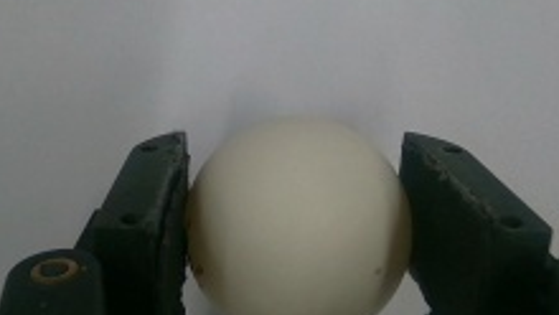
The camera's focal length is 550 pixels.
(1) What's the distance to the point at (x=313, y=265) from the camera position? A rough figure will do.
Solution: 8 cm.
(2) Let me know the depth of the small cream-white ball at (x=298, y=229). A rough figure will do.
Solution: 8 cm.
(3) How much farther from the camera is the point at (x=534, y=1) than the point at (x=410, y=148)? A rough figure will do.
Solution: 4 cm.
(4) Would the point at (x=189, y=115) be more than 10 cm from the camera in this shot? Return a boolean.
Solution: True
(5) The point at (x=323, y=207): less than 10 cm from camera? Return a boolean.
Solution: True
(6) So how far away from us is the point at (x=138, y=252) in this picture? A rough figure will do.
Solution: 7 cm.
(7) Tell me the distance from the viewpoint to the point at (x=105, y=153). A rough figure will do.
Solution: 14 cm.
